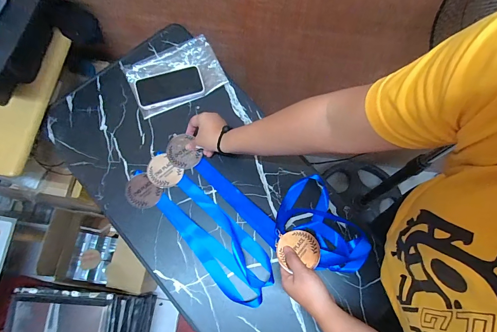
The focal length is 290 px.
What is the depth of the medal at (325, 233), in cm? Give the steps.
Edges: (291, 186), (357, 271)
True span across the line of sight ≈ 21.1 cm
Span in pixels = sqrt((357 - 291)^2 + (271 - 186)^2) = 108 px
Depth = focal length * true span / span in pixels = 290 * 21.1 / 108 = 56.7 cm
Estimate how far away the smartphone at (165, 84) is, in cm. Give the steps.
Edges: (137, 94), (200, 77)
True span across the line of sight ≈ 14.6 cm
Span in pixels = sqrt((200 - 137)^2 + (94 - 77)^2) = 65 px
Depth = focal length * true span / span in pixels = 290 * 14.6 / 65 = 65.1 cm
